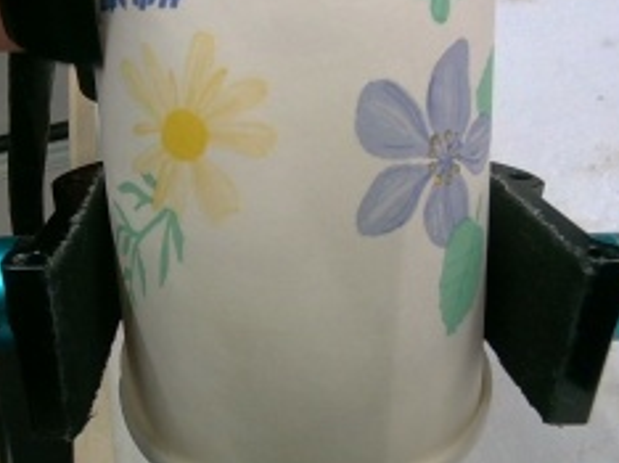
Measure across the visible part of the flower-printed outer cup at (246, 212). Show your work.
Real size: about 5.5 cm
Endpoints: (112, 212), (485, 212)
Size in the image = 485 - 112 = 373 px
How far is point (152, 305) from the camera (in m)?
0.085
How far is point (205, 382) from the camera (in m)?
0.083
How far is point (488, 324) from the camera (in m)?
0.099
